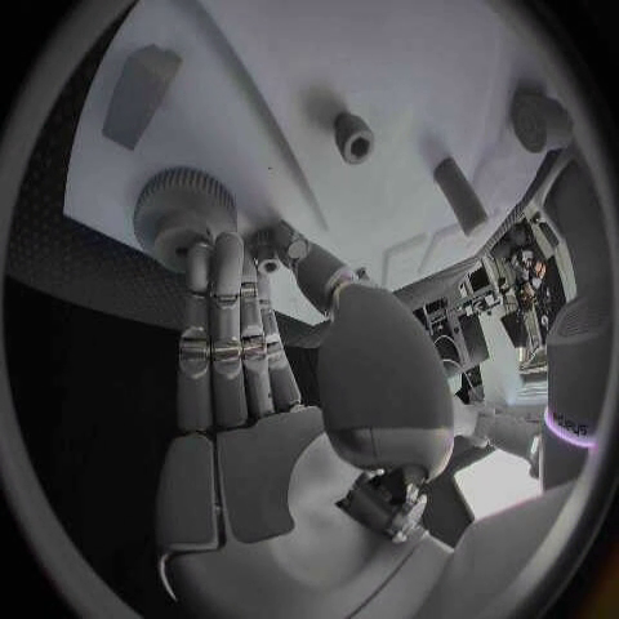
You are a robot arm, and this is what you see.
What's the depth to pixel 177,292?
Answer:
15.0 centimeters
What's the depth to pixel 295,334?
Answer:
44.6 centimeters
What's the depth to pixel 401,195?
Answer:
9.4 centimeters
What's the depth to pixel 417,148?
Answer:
6.3 centimeters
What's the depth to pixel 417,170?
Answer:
7.6 centimeters
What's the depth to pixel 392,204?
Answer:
10.2 centimeters
